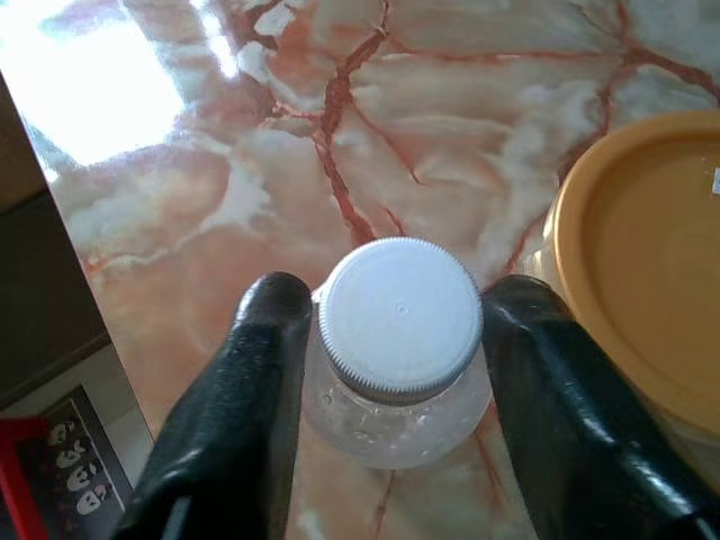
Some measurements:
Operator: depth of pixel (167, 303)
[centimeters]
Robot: 21.7 centimetres
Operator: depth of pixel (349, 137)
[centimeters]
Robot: 25.0 centimetres
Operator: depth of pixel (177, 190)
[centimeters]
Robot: 24.3 centimetres
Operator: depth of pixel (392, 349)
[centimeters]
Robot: 9.0 centimetres
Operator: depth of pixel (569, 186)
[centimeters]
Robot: 16.5 centimetres
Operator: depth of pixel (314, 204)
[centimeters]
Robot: 23.4 centimetres
